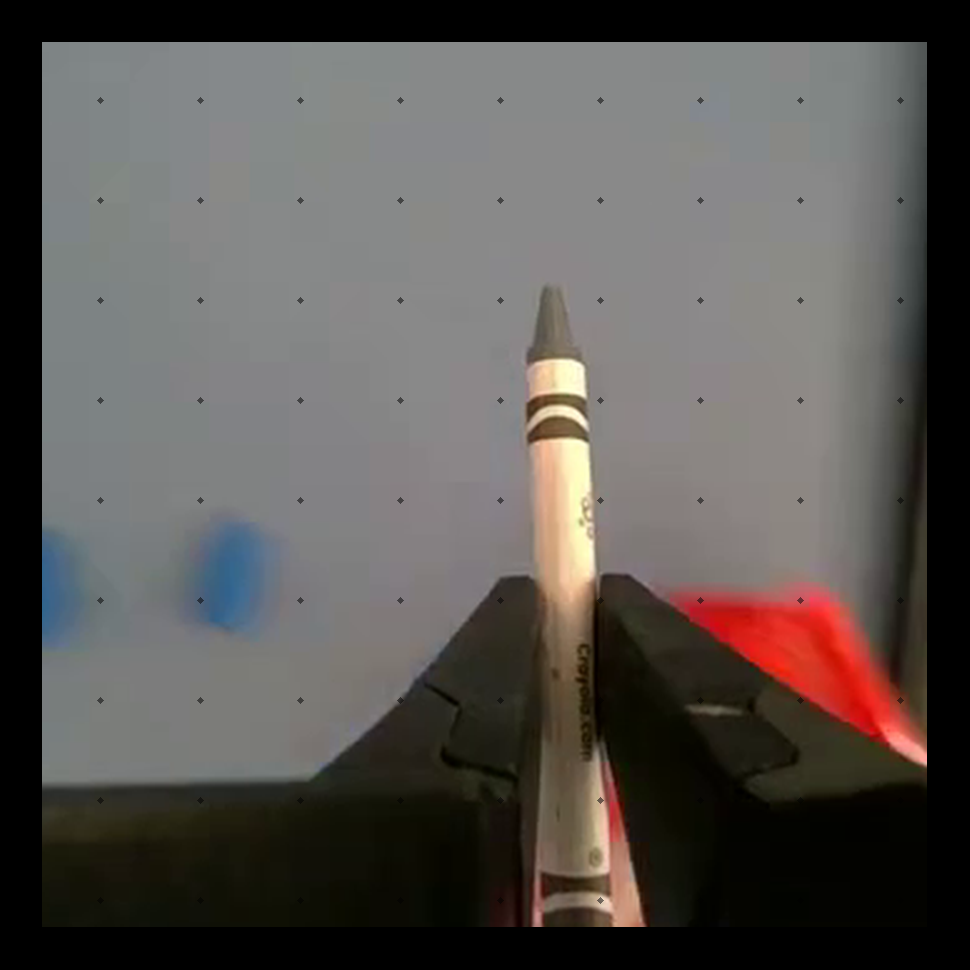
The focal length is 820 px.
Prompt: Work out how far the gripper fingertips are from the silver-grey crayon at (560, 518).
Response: Distance is 1.7 cm.

